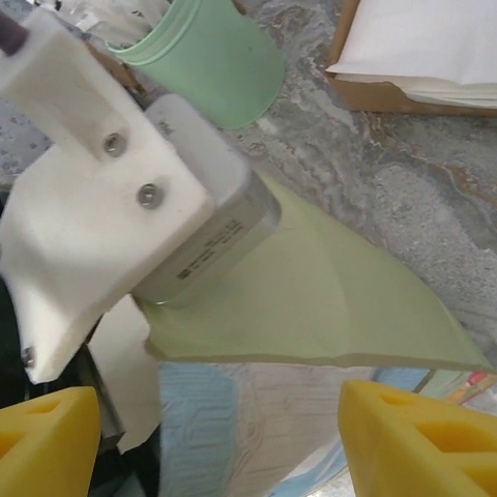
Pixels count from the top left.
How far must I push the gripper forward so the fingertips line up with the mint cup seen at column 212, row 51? about 327 mm
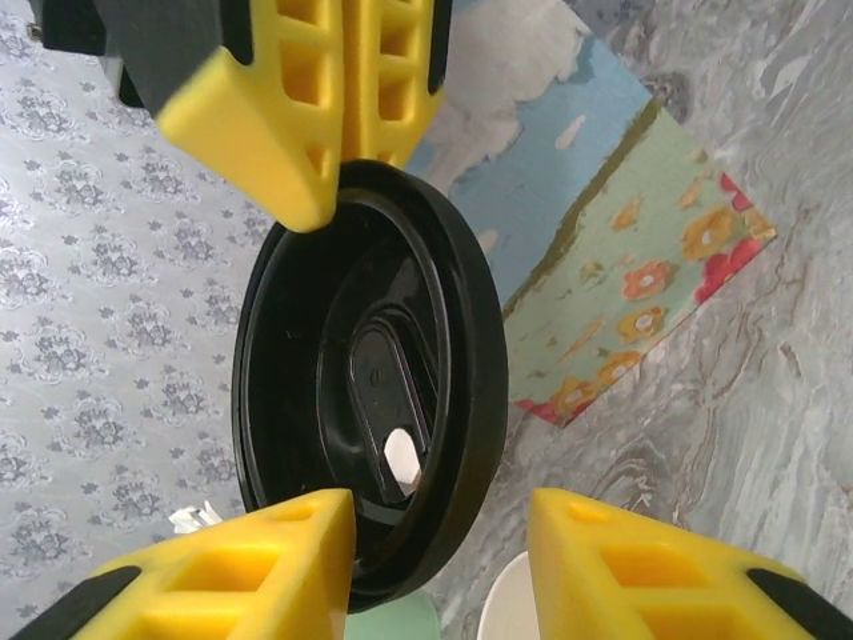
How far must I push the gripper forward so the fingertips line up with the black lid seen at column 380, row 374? about 31 mm
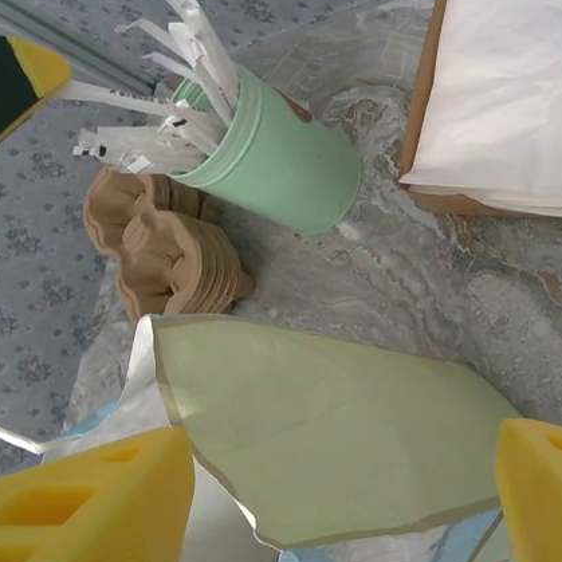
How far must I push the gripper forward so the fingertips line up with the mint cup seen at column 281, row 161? about 347 mm
